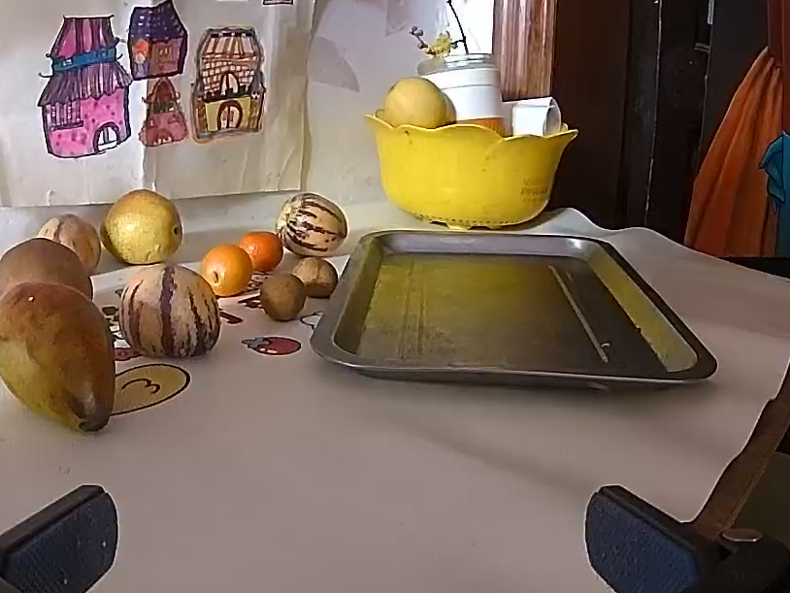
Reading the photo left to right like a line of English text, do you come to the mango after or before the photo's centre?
Before.
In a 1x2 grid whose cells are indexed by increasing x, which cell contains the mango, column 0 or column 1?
Column 0.
